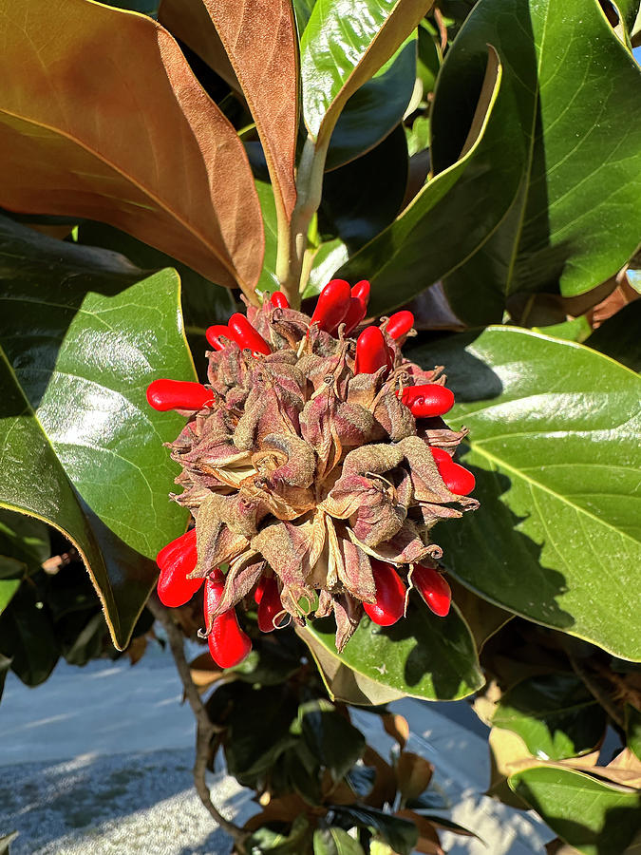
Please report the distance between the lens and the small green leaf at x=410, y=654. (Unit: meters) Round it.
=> 0.28
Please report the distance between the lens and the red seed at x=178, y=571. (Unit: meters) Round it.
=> 0.23
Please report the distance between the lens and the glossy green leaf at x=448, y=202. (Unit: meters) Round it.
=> 0.27
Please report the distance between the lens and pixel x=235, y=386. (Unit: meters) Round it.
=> 0.24
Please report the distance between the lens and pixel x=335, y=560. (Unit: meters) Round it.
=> 0.23
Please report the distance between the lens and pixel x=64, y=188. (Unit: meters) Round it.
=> 0.26
